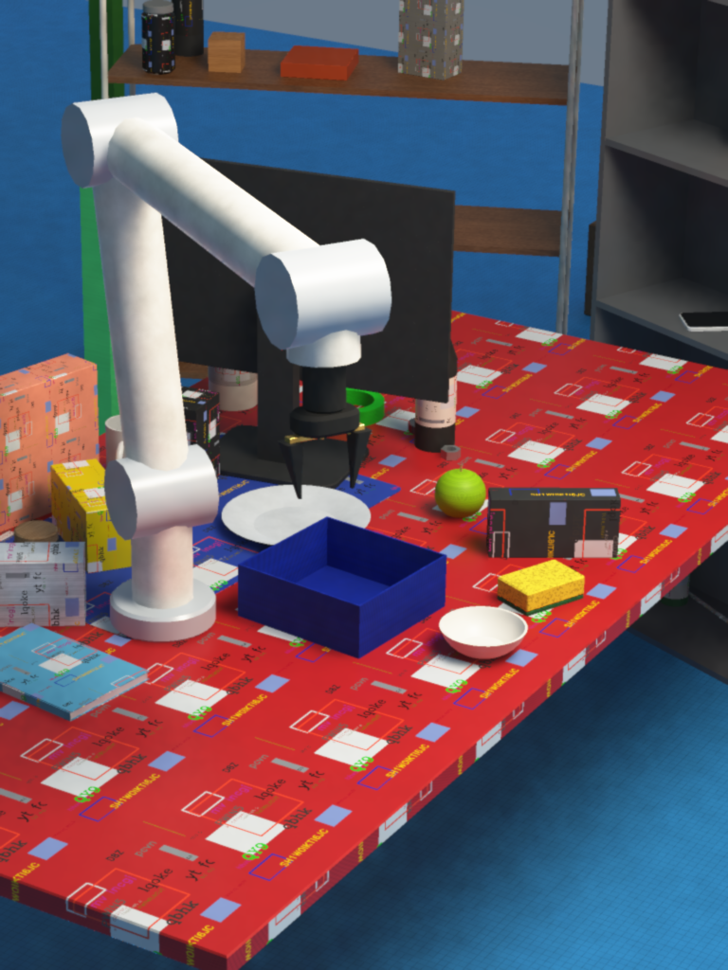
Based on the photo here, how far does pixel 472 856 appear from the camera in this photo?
4.00 metres

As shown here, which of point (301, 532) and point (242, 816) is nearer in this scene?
point (242, 816)

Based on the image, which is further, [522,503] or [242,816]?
[522,503]

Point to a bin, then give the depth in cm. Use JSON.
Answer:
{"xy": [346, 577], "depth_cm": 346.7}

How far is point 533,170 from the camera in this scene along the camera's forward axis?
7.29 meters

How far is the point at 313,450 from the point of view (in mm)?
3836

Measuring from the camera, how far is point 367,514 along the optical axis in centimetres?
361.3

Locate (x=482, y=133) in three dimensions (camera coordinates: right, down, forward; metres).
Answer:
(0.343, -1.023, 7.620)

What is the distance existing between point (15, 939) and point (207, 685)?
2.563ft

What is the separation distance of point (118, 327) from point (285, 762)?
0.58m

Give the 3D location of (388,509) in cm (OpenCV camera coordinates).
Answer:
(3.4, 3.4, 367.7)

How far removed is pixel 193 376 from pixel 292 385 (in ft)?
4.28

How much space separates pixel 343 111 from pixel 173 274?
4124 millimetres

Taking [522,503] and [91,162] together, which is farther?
[522,503]

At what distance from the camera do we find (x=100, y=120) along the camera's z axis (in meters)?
3.13

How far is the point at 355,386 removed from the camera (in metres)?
3.73

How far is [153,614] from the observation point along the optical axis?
3284 millimetres

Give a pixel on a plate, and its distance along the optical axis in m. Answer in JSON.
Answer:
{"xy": [289, 513], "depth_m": 3.644}

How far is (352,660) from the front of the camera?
3.26 metres
